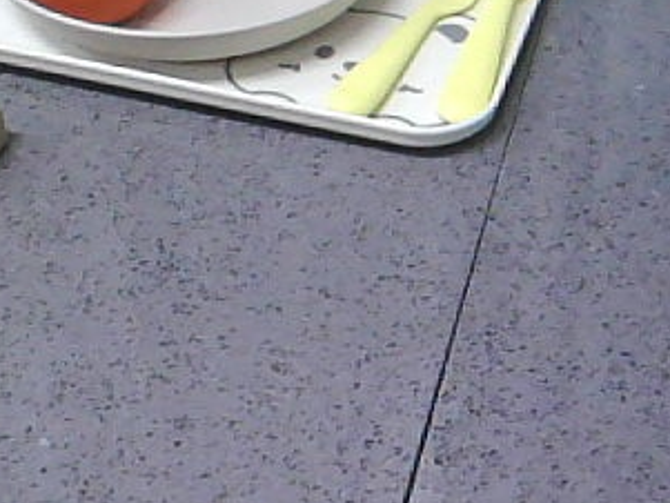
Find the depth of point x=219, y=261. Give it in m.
about 0.421 m
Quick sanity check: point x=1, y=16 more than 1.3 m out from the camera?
no
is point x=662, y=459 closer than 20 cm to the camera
no
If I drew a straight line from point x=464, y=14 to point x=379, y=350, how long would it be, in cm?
about 21.6 cm
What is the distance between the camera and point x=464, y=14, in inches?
about 21.1 in
